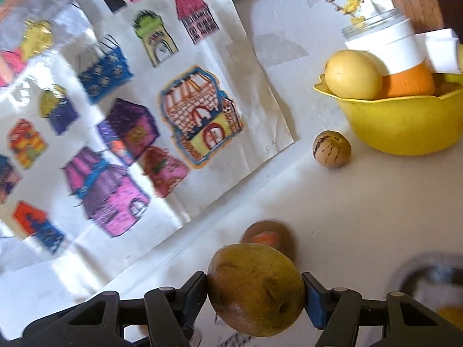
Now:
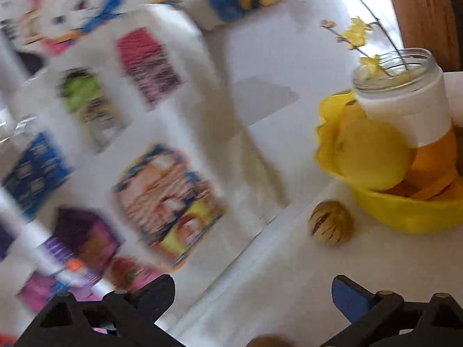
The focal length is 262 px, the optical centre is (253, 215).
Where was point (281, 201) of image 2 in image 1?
[291, 134]
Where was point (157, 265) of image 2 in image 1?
[184, 160]
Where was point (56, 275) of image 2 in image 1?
[101, 153]
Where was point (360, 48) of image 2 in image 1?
[352, 13]
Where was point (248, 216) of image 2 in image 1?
[262, 138]
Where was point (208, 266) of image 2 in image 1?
[225, 174]
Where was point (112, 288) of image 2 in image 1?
[141, 173]
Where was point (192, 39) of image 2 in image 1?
[226, 3]
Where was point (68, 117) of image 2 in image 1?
[136, 40]
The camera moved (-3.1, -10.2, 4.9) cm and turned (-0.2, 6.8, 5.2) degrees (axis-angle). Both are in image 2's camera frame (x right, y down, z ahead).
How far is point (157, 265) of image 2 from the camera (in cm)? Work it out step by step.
Match in image 1: (184, 160)
Lens distortion: too large to triangulate
Estimated depth ≈ 23.0 cm
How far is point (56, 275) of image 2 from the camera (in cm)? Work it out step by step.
Match in image 1: (101, 153)
Lens distortion: too large to triangulate
Estimated depth ≈ 17.1 cm
